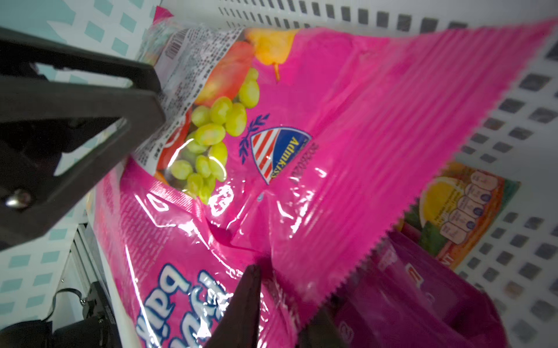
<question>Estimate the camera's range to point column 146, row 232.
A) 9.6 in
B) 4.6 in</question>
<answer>B)</answer>
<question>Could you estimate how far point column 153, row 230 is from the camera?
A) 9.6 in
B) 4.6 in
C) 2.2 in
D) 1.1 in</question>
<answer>B)</answer>
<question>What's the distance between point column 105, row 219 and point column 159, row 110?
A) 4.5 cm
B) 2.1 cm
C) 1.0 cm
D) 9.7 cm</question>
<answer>D)</answer>
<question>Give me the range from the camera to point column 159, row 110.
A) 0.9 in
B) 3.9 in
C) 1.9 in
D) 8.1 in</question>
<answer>B)</answer>
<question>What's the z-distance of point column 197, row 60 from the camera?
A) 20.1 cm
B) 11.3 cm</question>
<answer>B)</answer>
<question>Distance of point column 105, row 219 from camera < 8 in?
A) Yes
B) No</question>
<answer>A)</answer>
